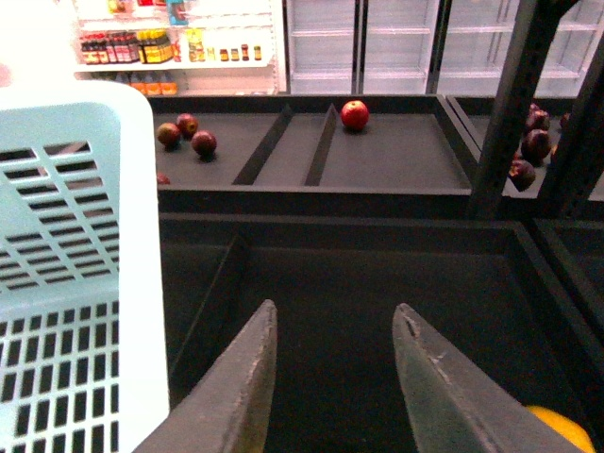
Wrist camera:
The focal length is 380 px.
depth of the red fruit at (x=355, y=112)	1.268 m
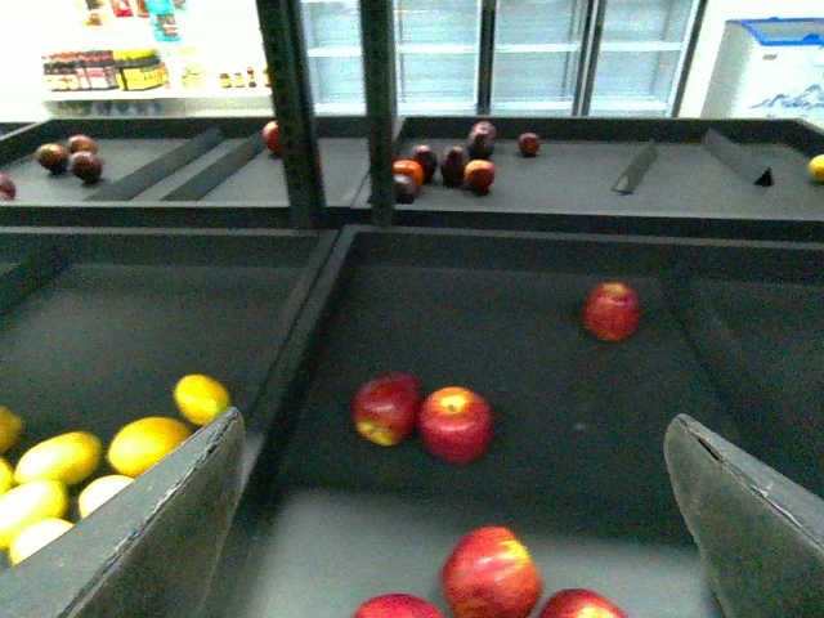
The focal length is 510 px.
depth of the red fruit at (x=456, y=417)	0.576 m
